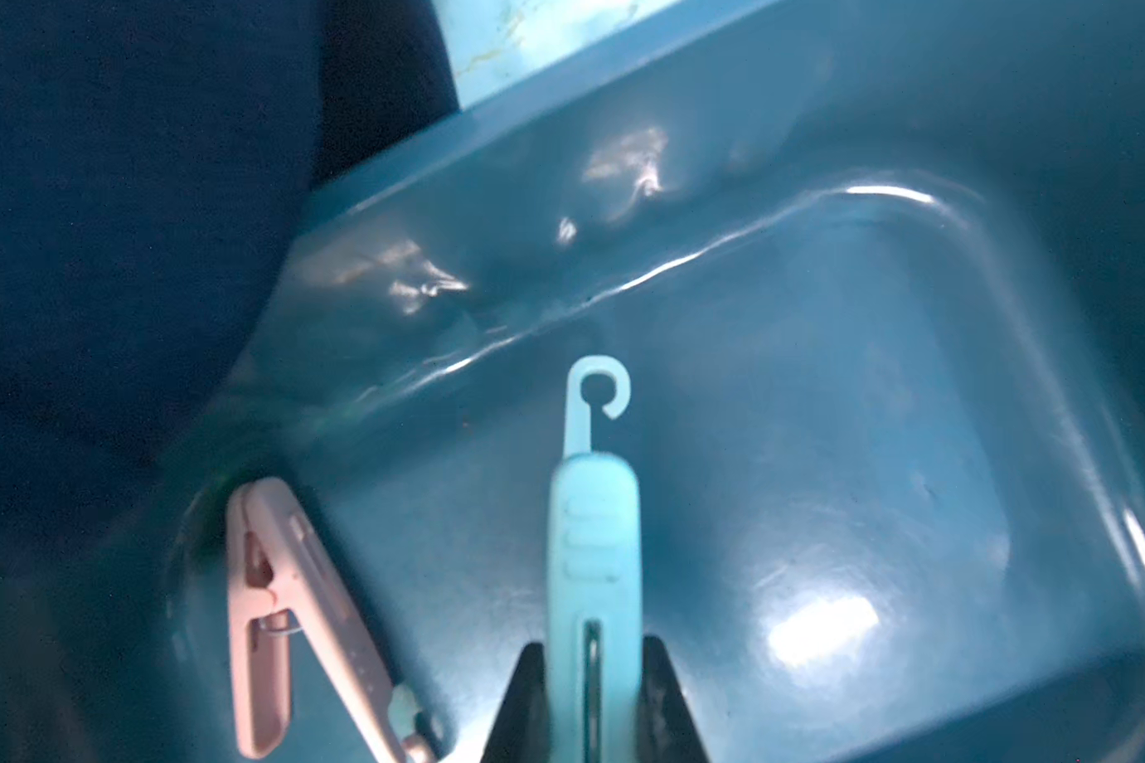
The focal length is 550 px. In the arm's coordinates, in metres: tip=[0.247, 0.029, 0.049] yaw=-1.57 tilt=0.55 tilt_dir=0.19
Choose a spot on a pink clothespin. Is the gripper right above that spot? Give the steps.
Pink clothespin: pixel (336, 638)
Going straight down, the gripper lands at: (570, 674)
Offset right in the picture ≈ -0.055 m
Offset up in the picture ≈ -0.005 m (measured parallel to the ground, though from here the point appears above the landing spot)
Picture right, in the arm's axes = (cos(yaw), sin(yaw)) = (cos(-1.57), sin(-1.57)) = (0.001, -1.000)
Picture up, in the arm's axes = (-sin(yaw), cos(yaw)) = (1.000, 0.001)
Move = offset right × picture right + offset up × picture up = -0.055 × (0.001, -1.000) + (-0.005) × (1.000, 0.001) = (-0.005, 0.055) m
Goal = tip + move = (0.247, 0.029) + (-0.005, 0.055) = (0.242, 0.084) m
Length of the move = √((-0.005)² + 0.055²) = 0.055 m
Lined up (within 0.02 m)? 0.055 ≥ 0.02, so no
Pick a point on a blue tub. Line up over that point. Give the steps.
Blue tub: pixel (944, 128)
Going straight down, the gripper lands at: (570, 674)
Offset right in the picture ≈ 0.074 m
Offset up in the picture ≈ 0.097 m
Picture right, in the arm's axes = (cos(yaw), sin(yaw)) = (cos(-1.57), sin(-1.57)) = (0.001, -1.000)
Picture up, in the arm's axes = (-sin(yaw), cos(yaw)) = (1.000, 0.001)
Move = offset right × picture right + offset up × picture up = 0.074 × (0.001, -1.000) + 0.097 × (1.000, 0.001) = (0.097, -0.074) m
Goal = tip + move = (0.247, 0.029) + (0.097, -0.074) = (0.344, -0.045) m
Length of the move = √(0.097² + (-0.074)²) = 0.122 m
Lined up before moving (within 0.02 m)? 0.122 ≥ 0.02, so no
